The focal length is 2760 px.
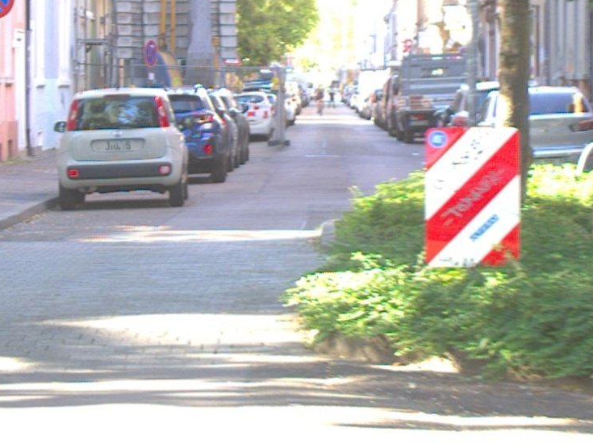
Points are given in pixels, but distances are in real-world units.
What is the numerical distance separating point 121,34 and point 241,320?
56144 mm

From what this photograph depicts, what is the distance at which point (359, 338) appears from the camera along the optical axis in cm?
1496

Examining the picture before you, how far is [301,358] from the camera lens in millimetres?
15369

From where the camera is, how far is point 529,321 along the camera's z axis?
14487 millimetres

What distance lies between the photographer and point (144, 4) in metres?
68.9

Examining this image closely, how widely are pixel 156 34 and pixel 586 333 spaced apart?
2184 inches

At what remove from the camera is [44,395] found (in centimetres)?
1428

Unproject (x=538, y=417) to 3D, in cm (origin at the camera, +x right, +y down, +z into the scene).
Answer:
(114, 91, 1315)

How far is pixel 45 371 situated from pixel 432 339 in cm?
221

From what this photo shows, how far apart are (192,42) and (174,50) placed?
32.2ft

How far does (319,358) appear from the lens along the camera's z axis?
1534 cm

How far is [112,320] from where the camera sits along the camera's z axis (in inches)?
669

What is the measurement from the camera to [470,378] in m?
14.6

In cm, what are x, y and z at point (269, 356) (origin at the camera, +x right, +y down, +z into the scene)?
(-15, 74, 1544)

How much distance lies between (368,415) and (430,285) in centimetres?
248

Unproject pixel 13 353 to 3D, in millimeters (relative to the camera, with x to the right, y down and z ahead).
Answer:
(-1619, 748, 15790)

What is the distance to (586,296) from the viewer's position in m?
14.5

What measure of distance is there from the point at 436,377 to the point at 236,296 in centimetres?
442
